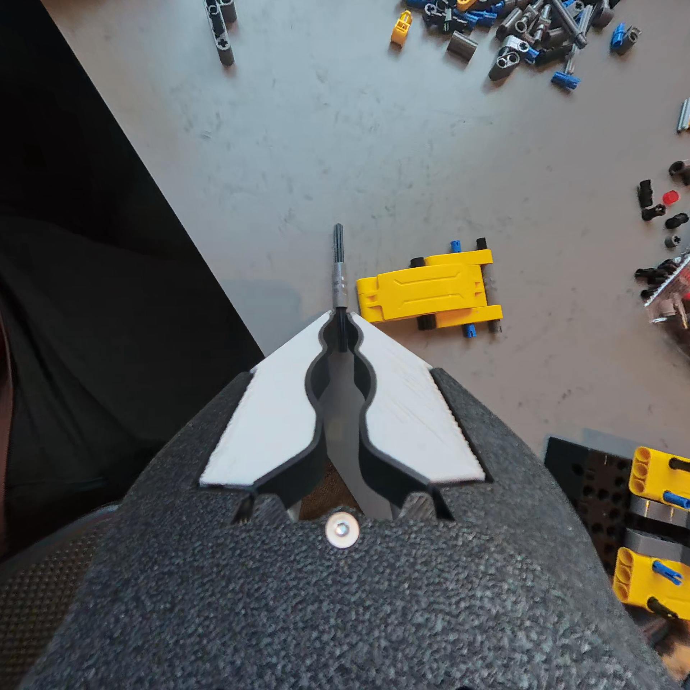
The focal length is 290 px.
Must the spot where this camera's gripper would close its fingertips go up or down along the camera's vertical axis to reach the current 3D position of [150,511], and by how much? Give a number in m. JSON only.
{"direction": "down", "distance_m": 0.047}

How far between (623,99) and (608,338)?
158mm

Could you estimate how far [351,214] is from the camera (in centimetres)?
16.2

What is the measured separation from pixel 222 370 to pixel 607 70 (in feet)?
1.113

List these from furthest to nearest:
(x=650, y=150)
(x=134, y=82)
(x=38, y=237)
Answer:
(x=38, y=237)
(x=650, y=150)
(x=134, y=82)

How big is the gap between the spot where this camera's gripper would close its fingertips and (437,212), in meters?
0.084

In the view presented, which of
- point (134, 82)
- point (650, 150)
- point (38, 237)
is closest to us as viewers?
point (134, 82)

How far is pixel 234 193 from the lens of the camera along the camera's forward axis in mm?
154

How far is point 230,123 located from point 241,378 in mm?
148

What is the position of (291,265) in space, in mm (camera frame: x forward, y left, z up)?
(156, 29, 43)

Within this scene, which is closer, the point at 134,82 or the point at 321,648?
the point at 321,648

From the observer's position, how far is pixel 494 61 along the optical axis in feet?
0.585

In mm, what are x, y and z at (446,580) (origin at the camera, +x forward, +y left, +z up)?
(46, -16, -37)

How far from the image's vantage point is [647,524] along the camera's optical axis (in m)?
0.144

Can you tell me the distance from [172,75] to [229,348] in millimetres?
170

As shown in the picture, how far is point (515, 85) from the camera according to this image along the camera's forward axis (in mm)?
179

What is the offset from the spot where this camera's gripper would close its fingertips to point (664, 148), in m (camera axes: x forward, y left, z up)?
(0.037, -0.210, 0.115)

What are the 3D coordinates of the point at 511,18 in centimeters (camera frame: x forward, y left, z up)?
(17.2, -9.9, 19.4)

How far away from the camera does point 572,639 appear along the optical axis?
0.040 m

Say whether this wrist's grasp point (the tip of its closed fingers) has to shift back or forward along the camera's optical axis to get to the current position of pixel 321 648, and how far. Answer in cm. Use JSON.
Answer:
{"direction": "back", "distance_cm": 11.4}

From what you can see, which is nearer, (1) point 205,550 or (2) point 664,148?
(1) point 205,550

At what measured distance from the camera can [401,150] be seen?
168 mm

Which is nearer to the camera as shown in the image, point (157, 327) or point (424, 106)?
point (424, 106)

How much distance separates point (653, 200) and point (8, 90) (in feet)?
1.679

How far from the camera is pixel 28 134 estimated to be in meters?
0.260

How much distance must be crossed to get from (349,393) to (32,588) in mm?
165

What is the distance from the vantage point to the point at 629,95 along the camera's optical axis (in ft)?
0.621
